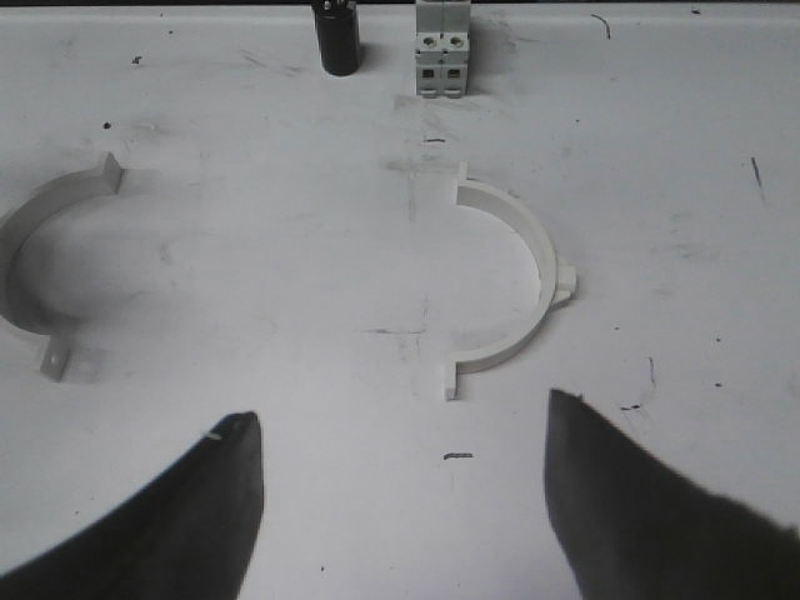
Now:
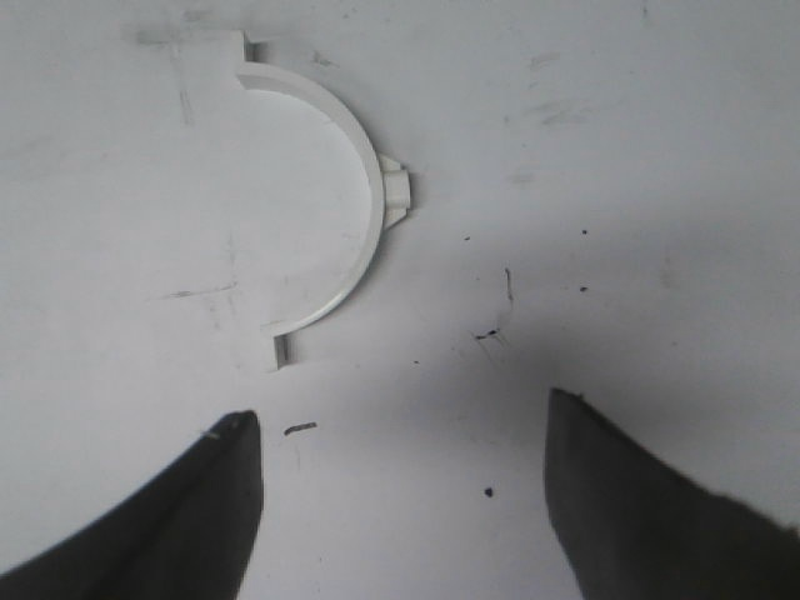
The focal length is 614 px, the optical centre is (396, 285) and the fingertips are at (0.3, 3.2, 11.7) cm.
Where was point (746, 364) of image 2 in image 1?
out of view
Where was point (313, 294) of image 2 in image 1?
[484, 345]
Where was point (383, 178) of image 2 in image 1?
[557, 267]
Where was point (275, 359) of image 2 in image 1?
[445, 392]
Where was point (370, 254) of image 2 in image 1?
[536, 323]
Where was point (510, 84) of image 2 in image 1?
[656, 227]
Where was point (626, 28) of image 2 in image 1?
[748, 204]
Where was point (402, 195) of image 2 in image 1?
[570, 281]
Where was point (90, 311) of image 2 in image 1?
[309, 333]
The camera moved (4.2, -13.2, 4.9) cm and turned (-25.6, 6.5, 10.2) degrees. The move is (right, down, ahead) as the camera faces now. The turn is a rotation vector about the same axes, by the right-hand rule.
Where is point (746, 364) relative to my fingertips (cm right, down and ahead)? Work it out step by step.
Same point in image 1: out of view, so can't triangulate
Depth by eye ~ 29.8 cm
Right of the camera ~ 16.8 cm
Down from the camera ~ 3.8 cm
Offset = (right, down, depth) - fingertips = (16.8, 3.8, 29.8) - (0.3, 3.2, 11.7) = (16.5, 0.6, 18.1) cm
Between the fingers? no
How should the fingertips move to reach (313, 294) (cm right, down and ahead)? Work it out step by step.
Same point in image 1: (484, 345)
Lens distortion: small
Corrected for the turn = (484, 345) rotated by (25.6, -6.5, -10.2) degrees = (400, 52)
Disparity in y = 52 - 294 = -242 px
Pixels from centre = 52 - 285 = -233 px
Depth = (focal length * move down - pixels from centre * move ahead) / disparity = (614 * (-13.2) - (-233) * 4.9) / (-242) = (-8104.8 - (-1141.7)) / (-242) = -6963.1 / (-242) = 28.8 cm
Right of the camera = (x - centre x) * depth / focal length = (313 - 396) * 28.8 / 614 = -3.9 cm
Down from the camera = (y - centre y) * depth / focal length = (294 - 285) * 28.8 / 614 = 0.4 cm
Offset = (right, down, depth) - fingertips = (-3.9, 0.4, 28.8) - (0.3, 3.2, 11.7) = (-4.2, -2.8, 17.1) cm
Between the fingers? no
